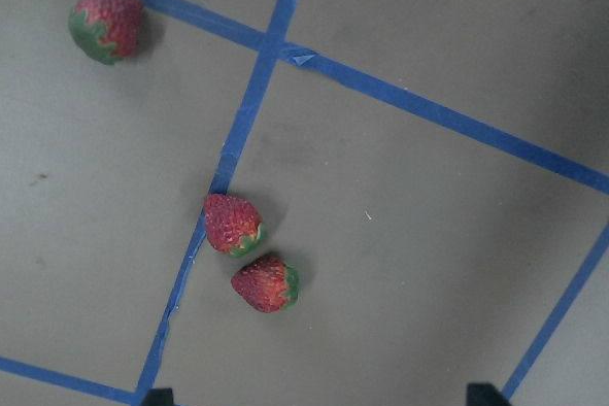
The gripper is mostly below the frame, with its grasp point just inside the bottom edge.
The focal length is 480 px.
the red strawberry at column 106, row 19 alignment move from the tool axis (meters) = left by 0.09, up by 0.14
lens-to-red strawberry at column 106, row 19 distance (meters) = 0.21
